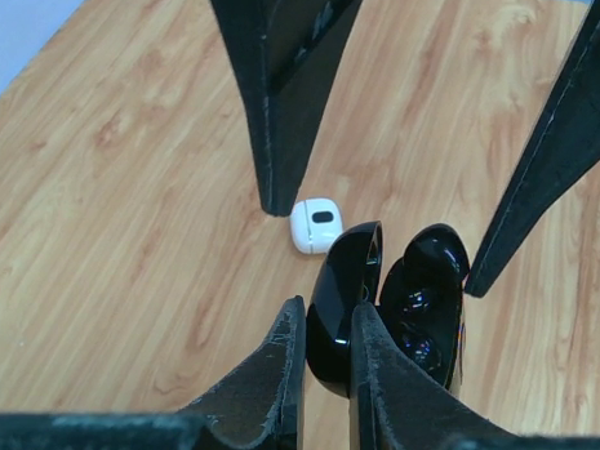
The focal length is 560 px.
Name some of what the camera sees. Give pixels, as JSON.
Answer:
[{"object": "glossy black charging case", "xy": [386, 306]}]

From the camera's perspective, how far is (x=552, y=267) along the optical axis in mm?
473

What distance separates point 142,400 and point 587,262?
39.1 centimetres

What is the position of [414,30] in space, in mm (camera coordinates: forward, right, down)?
(663, 137, -231)

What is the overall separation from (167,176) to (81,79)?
7.45 inches

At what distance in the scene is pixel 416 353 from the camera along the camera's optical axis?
0.465ft

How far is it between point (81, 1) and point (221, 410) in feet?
2.555

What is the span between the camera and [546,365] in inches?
16.73

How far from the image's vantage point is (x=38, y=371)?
18.18 inches

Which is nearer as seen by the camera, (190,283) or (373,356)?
(373,356)

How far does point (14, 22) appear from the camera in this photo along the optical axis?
0.651 meters

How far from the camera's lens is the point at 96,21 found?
717mm

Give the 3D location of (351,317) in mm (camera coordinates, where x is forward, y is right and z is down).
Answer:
(138, 13, 23)

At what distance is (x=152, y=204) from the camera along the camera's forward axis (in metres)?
0.548

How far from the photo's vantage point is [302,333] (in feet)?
0.383

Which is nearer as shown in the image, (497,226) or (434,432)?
(434,432)

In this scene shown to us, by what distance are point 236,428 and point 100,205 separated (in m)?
0.519

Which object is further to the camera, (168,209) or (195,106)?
(195,106)
